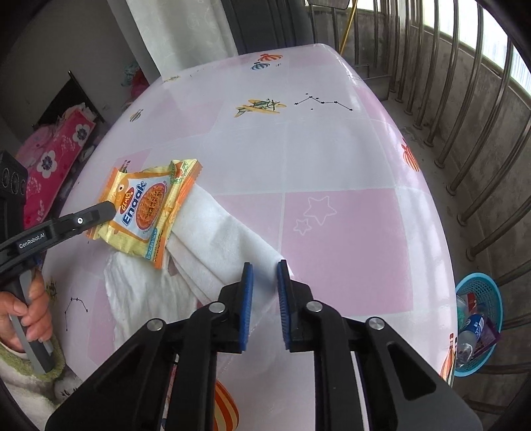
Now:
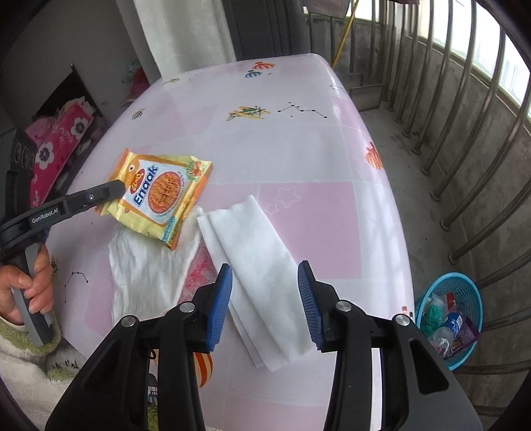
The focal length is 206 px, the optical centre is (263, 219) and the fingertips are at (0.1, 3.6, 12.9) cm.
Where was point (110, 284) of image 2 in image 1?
[109, 317]
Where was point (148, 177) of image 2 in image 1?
[137, 194]
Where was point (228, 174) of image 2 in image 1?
[245, 182]
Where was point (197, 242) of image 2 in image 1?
[207, 271]
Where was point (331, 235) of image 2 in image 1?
[376, 258]
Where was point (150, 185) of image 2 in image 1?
[138, 201]
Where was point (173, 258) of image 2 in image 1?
[177, 290]
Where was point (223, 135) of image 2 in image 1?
[233, 133]
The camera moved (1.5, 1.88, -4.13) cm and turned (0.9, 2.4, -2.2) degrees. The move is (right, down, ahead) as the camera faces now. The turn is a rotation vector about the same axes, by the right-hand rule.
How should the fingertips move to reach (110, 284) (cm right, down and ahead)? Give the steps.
Same point in image 1: (109, 317)
Lens distortion: too large to triangulate
Depth by eye ≈ 17.9 cm
Right of the camera ≈ -17.5 cm
Down from the camera ≈ 7.5 cm
From the fingertips = (right, down, depth) - fingertips = (-17.5, 7.5, 17.9) - (0.1, 3.6, 12.9) = (-17.6, 3.9, 5.0) cm
Between the fingers? no
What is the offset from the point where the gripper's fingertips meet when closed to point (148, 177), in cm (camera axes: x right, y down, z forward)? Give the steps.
Same point in image 1: (137, 194)
Lens distortion: too large to triangulate
Depth by eye ≈ 18.7 cm
Right of the camera ≈ -11.9 cm
Down from the camera ≈ -4.4 cm
From the fingertips = (right, down, depth) - fingertips = (-11.9, -4.4, 18.7) - (0.1, 3.6, 12.9) = (-12.0, -8.0, 5.8) cm
Between the fingers? no
